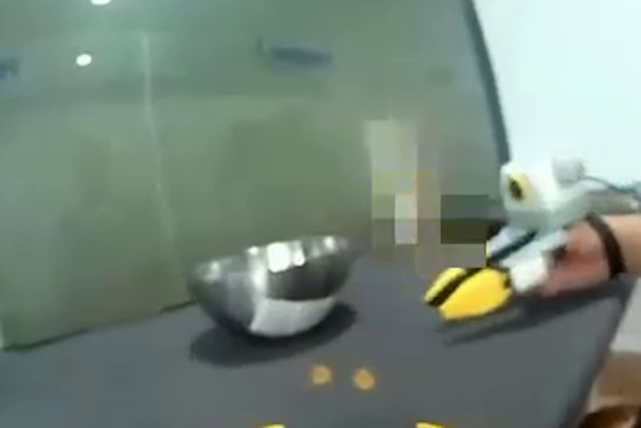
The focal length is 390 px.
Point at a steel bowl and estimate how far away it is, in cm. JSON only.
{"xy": [275, 285], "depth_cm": 36.0}
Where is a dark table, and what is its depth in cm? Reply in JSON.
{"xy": [121, 421], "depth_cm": 26.0}
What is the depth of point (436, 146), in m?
1.269
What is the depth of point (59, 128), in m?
0.562
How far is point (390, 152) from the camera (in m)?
1.136
